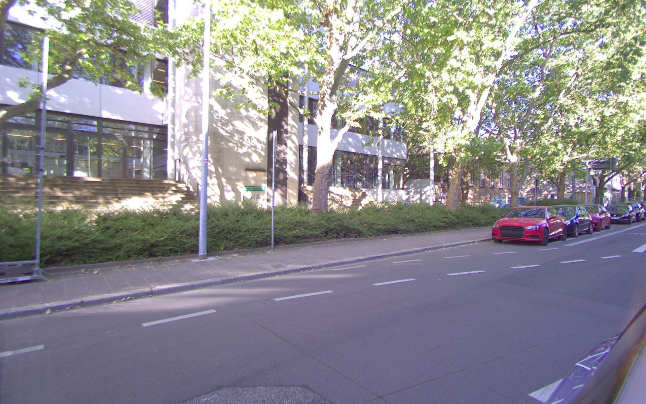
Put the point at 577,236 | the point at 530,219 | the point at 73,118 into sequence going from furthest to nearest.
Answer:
1. the point at 73,118
2. the point at 577,236
3. the point at 530,219

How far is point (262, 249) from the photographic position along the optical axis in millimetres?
9229

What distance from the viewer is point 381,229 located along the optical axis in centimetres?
1261

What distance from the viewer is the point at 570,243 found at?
39.7 feet

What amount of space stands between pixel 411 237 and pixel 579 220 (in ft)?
29.4

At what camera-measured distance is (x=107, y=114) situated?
702 inches

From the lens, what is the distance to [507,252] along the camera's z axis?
997 centimetres

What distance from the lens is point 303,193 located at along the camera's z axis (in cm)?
2107

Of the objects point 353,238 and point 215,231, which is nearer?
point 215,231

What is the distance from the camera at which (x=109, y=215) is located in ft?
26.5

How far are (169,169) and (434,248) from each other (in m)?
12.6

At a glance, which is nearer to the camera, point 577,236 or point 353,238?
point 353,238

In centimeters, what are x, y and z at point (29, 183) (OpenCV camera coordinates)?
(-1065, -51, 1229)

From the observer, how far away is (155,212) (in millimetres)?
9080

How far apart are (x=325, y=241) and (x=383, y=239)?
2577 mm

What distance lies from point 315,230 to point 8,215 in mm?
7349

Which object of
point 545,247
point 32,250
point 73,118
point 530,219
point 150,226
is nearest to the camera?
point 32,250

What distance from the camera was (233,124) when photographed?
17.2 metres

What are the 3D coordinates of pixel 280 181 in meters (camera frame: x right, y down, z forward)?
(-2.22, -0.89, 19.16)

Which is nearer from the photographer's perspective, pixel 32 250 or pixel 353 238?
pixel 32 250

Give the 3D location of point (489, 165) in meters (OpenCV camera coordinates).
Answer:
(23.68, -4.35, 46.31)

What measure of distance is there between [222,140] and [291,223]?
8.39 metres

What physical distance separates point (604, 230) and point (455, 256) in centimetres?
1446
